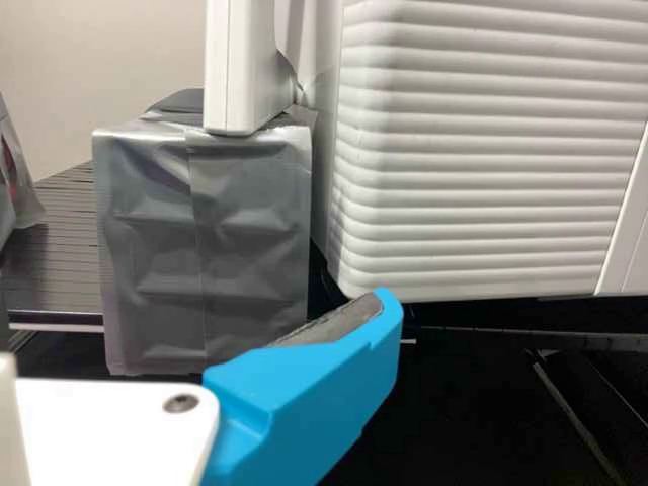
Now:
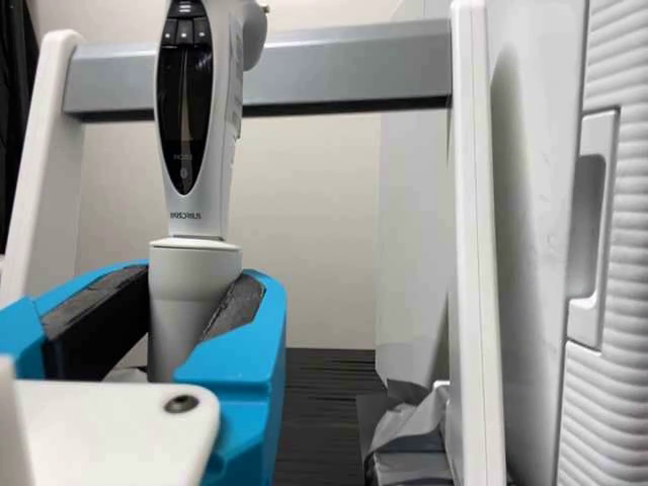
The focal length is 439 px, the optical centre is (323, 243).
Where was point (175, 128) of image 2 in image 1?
moved
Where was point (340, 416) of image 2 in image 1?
hidden
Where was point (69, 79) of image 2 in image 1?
out of view
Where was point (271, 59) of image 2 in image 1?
out of view
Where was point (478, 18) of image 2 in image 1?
out of view
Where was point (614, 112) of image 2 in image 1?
out of view
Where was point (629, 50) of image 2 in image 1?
out of view
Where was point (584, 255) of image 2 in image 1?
out of view
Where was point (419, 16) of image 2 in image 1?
out of view
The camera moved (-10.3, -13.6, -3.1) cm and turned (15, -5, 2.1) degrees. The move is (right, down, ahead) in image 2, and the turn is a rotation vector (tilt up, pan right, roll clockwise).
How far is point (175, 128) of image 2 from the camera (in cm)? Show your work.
Match in image 1: it moved, so can't triangulate
Depth by eye ≈ 12.1 cm
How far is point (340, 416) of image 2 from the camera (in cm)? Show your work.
Match in image 1: hidden, so can't triangulate
Depth by eye ≈ 55.3 cm
